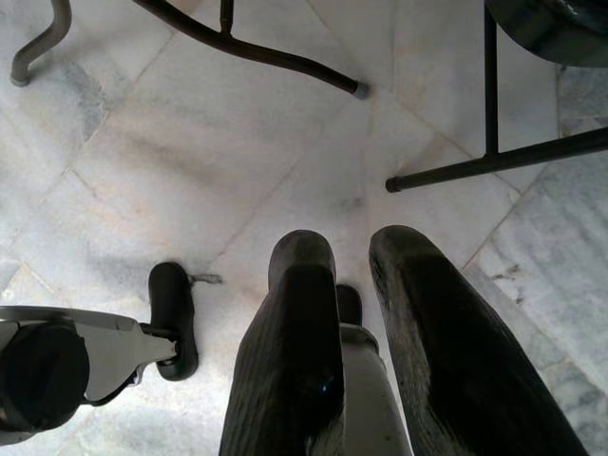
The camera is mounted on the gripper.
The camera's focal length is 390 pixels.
Q1. Which one's further back, point [563, 270] or point [461, 168]?
A1. point [563, 270]

Q2. Guess how far point [28, 293] is from the lens. (in mm) Number only.
A2. 673

Q3. Is the gap between the camera and point [308, 58] smaller than 370 mm? (yes/no)
A3. no

Q4. How far does point [36, 312] lie from the point of view of this shot? (in mm) Number only.
A4. 345

